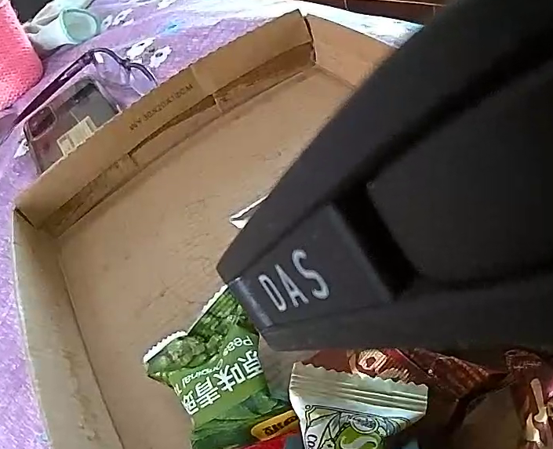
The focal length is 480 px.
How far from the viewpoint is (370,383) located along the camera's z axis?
0.367 feet

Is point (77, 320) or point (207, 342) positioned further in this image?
point (77, 320)

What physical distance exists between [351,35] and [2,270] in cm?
25.4

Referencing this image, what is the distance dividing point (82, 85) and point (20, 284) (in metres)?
0.238

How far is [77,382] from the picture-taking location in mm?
186

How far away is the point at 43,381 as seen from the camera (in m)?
0.167

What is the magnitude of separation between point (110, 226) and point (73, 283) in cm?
3.7

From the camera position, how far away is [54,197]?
0.258m

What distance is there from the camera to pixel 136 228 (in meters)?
0.249

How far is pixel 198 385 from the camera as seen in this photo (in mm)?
144

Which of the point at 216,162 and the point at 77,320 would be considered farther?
the point at 216,162

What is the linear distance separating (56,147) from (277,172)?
0.632 feet

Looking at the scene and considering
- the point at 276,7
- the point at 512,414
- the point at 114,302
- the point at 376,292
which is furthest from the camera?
the point at 276,7

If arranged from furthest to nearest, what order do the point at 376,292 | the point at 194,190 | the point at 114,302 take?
1. the point at 194,190
2. the point at 114,302
3. the point at 376,292

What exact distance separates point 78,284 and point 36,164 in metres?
0.150

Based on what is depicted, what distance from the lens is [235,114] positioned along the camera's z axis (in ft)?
0.930

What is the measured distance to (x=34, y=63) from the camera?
0.468 m

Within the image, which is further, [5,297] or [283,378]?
[5,297]

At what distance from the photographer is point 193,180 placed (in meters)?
0.256

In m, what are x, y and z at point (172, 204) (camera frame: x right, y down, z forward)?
(-0.054, -0.011, 0.250)

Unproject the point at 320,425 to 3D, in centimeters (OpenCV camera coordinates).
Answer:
(1.0, 4.6, 10.4)

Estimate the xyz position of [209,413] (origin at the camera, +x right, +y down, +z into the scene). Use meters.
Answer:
(-0.022, 0.056, 0.138)

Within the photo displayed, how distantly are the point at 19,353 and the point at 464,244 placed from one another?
259 millimetres
